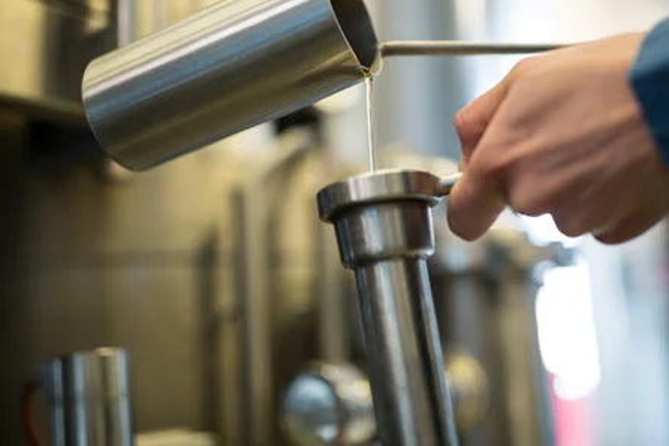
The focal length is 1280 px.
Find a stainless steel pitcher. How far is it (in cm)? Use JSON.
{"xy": [244, 66], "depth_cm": 64.6}
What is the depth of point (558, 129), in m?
0.63
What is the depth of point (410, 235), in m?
0.66
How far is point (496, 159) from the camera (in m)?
0.65
